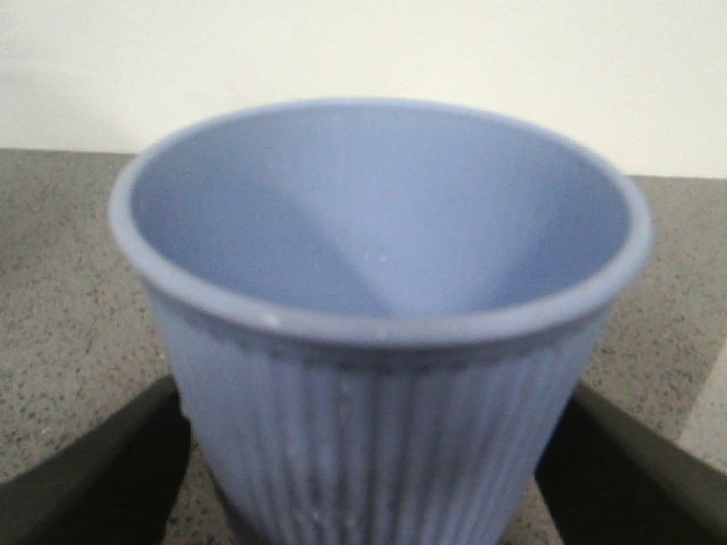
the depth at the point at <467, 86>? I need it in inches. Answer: 14.0 inches
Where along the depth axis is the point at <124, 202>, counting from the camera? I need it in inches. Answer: 3.2 inches
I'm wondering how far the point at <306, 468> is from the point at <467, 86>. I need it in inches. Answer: 12.7 inches
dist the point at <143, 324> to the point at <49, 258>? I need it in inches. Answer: 3.1 inches
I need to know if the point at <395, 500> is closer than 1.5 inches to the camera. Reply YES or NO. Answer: NO
